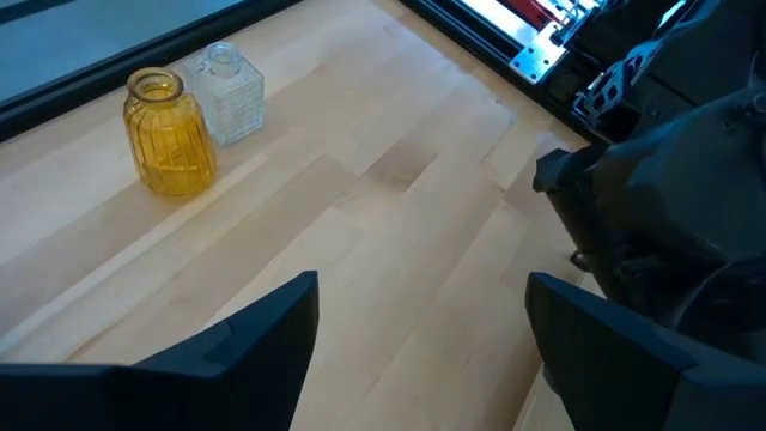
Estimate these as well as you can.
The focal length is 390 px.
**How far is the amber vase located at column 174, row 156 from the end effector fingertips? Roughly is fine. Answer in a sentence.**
From the fingertips, the distance to the amber vase located at column 174, row 156 comes to 29 cm.

